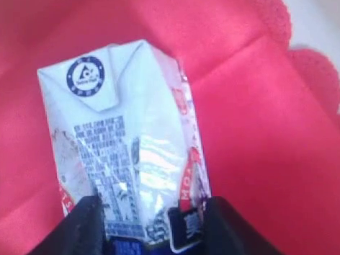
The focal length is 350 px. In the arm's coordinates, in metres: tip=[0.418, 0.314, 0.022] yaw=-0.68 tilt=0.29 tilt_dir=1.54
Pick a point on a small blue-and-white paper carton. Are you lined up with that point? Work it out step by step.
Small blue-and-white paper carton: pixel (127, 145)
Spot straight below the gripper: (155, 223)
Offset right in the image ≈ -0.007 m
Offset up in the image ≈ 0.030 m
Image right, in the arm's axes = (cos(yaw), sin(yaw)) = (cos(-0.68), sin(-0.68)) = (0.778, -0.629)
Image up, in the arm's axes = (-sin(yaw), cos(yaw)) = (0.629, 0.778)
Move = offset right × image right + offset up × image up = -0.007 × (0.778, -0.629) + 0.030 × (0.629, 0.778) = (0.013, 0.028) m
Target = tip + move = (0.418, 0.314) + (0.013, 0.028) = (0.431, 0.342) m
Distance to move = √(0.013² + 0.028²) = 0.031 m
Lined up (within 0.02 m)? 0.031 ≥ 0.02, so no
